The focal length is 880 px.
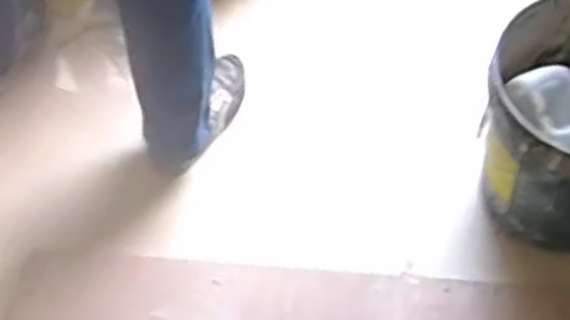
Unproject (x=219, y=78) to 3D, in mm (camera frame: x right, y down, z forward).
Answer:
(-116, -145, 1563)

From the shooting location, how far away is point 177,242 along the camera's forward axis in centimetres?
144.6

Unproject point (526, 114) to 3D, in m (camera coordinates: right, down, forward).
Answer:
(0.356, -0.067, 1.278)

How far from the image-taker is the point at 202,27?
1279mm

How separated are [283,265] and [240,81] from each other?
35.3 centimetres

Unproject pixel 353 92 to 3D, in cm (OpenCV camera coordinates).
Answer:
(13.5, -13.4, 172.7)

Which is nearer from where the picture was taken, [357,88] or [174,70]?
[174,70]

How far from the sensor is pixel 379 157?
1.63 m

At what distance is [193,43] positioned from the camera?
50.48 inches

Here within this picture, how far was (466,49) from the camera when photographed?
69.24 inches

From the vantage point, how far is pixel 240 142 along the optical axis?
1.57 metres

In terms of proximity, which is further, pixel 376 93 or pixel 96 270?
pixel 376 93

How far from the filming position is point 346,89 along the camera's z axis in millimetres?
1726

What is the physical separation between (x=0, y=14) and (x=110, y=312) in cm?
56.8

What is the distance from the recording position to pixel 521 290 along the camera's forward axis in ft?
4.67

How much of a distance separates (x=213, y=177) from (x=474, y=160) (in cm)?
49.3

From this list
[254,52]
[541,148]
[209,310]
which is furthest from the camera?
[254,52]

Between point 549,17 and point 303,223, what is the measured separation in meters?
0.53

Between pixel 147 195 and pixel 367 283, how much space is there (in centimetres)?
39.7

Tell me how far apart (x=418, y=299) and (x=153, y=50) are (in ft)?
1.84

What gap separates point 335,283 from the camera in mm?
1416

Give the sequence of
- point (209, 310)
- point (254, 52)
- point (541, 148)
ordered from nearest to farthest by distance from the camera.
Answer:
point (541, 148)
point (209, 310)
point (254, 52)

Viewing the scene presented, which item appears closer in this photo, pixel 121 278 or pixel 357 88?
pixel 121 278
